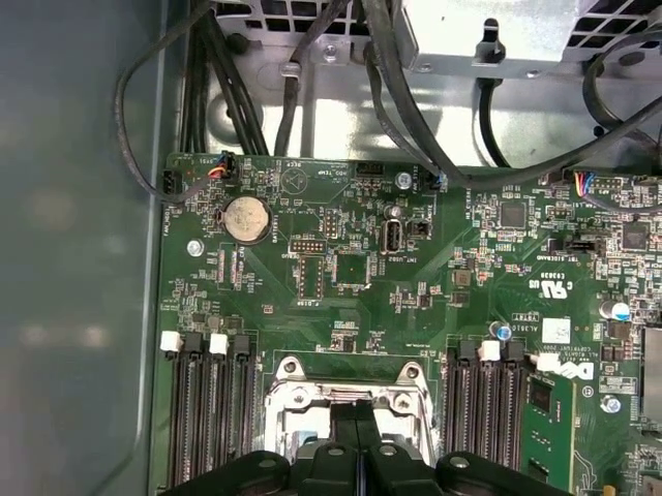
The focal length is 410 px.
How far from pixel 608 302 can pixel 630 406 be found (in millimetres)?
50

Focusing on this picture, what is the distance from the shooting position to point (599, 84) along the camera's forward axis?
8.19 inches

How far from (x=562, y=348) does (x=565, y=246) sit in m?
0.048

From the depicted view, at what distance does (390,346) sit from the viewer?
188 millimetres

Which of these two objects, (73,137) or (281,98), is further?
(281,98)

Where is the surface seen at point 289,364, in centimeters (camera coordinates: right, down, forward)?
(-1.8, 5.1, 18.8)

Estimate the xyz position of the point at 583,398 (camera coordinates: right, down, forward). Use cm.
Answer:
(11.8, 6.8, 18.8)

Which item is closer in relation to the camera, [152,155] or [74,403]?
[74,403]

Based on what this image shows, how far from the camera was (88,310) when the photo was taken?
13.9cm

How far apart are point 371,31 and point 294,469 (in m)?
0.125

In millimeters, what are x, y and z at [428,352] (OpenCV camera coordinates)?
(46, 46, 188)

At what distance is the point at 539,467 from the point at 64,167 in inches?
8.18

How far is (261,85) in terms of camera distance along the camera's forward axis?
0.684 ft

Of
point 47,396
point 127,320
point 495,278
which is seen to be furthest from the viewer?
point 495,278

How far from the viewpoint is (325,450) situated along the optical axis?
10.4 centimetres

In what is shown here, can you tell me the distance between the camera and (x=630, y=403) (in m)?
0.188

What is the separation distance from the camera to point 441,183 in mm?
190

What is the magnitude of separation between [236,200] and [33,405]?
10.5cm

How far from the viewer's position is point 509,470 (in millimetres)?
95

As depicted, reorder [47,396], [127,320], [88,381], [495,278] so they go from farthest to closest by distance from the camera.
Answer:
[495,278] → [127,320] → [88,381] → [47,396]

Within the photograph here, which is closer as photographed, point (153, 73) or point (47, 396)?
point (47, 396)

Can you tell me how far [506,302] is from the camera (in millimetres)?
189

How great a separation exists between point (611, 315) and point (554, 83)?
0.387 feet
